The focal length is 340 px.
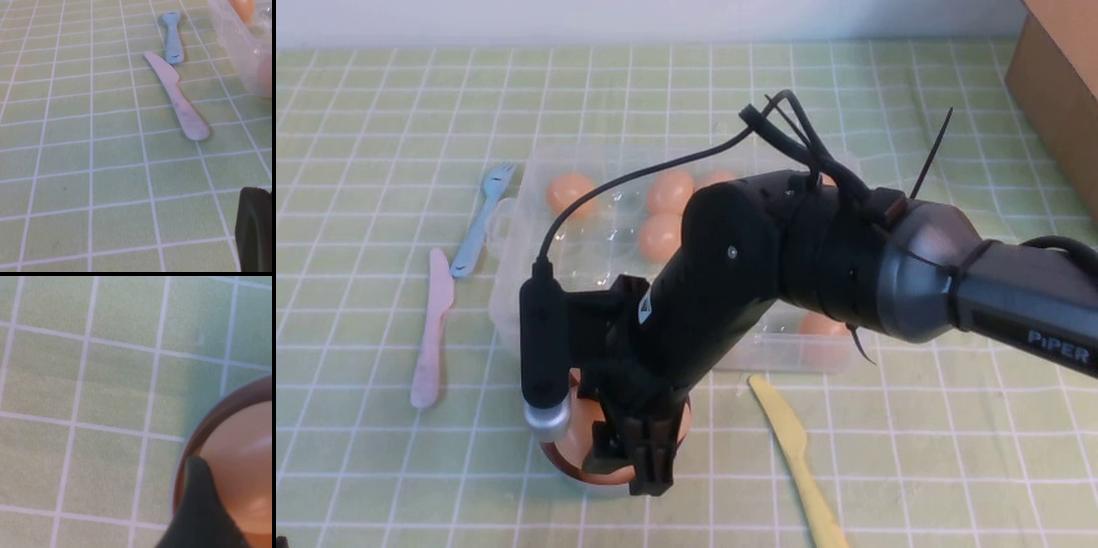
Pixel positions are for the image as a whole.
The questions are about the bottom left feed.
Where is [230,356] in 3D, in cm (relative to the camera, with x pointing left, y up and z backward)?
(-5.4, 3.2, -19.7)

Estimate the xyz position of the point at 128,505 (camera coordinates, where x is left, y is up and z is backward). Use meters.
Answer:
(0.004, -0.051, -0.184)

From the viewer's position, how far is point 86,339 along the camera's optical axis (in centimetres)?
19.2

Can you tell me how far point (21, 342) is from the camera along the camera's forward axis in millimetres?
190

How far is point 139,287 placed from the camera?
19.8cm

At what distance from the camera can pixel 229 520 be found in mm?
74

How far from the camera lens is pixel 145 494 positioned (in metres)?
0.185

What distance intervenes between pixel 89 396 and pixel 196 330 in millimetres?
72

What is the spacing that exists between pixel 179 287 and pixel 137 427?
85mm

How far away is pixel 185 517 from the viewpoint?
7.6 centimetres

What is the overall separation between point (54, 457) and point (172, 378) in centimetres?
7.8

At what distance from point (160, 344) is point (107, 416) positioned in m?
0.051

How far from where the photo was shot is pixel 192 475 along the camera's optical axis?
3.86 inches

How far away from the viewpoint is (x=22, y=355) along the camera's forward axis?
0.189 metres

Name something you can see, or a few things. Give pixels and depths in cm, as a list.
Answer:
- egg (265, 465): 10.6 cm
